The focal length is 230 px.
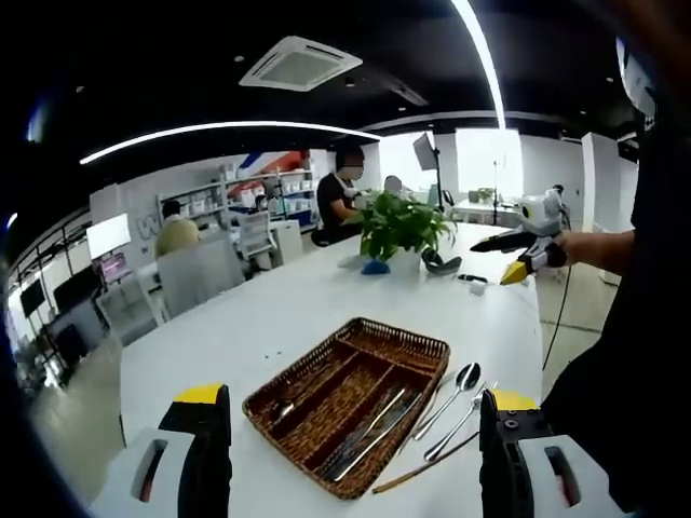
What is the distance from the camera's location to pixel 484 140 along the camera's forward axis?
3813 mm

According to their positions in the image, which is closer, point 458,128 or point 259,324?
point 259,324

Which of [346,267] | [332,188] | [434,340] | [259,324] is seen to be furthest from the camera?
[332,188]

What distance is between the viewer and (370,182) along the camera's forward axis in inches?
220.56

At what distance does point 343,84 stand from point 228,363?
390.3cm

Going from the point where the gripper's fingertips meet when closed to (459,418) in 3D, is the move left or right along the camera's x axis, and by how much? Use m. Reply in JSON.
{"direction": "right", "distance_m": 0.177}

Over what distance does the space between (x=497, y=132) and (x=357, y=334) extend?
5.462 m

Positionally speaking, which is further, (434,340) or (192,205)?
(192,205)

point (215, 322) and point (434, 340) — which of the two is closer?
point (434, 340)

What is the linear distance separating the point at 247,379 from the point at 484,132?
573.2 cm

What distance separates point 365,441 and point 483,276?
0.751 meters

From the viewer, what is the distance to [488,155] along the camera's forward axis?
3897 millimetres

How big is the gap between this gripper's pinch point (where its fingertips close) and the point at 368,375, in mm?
346

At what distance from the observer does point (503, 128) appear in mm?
3265

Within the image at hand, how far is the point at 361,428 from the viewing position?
0.324 m

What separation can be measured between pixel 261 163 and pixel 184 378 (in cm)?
501.2

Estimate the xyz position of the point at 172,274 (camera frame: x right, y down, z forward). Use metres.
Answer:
(-0.937, -0.032, 0.865)

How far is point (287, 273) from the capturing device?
1.057 metres

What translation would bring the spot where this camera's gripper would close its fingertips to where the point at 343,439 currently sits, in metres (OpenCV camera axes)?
(-0.021, 0.205, 0.179)

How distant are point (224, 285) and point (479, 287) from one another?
1196 mm

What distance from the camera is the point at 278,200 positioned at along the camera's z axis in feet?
11.840

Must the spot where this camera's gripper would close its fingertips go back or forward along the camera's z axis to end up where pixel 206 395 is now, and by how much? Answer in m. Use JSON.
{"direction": "back", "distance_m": 0.044}

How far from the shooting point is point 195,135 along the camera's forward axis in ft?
9.349

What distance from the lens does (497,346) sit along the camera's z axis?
0.460 meters

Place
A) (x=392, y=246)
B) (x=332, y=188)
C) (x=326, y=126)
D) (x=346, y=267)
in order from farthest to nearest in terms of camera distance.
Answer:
(x=326, y=126), (x=332, y=188), (x=346, y=267), (x=392, y=246)

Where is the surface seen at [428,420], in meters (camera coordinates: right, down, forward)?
(0.119, 0.240, 0.327)

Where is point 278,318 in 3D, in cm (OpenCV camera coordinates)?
(-25.6, 12.0, 68.7)
